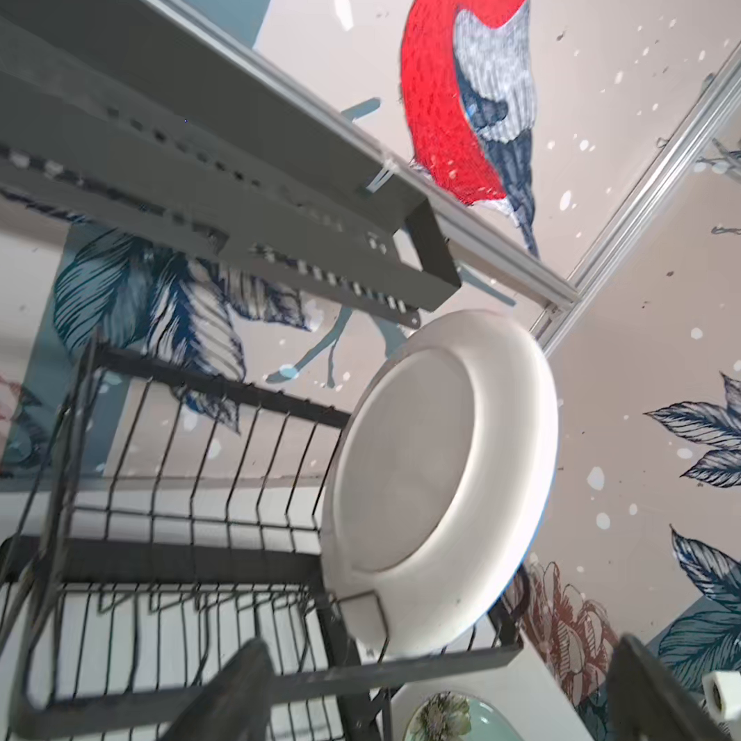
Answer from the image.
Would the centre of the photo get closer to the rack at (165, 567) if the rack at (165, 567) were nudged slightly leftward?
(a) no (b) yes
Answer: a
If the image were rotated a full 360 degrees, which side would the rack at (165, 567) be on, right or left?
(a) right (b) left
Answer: b
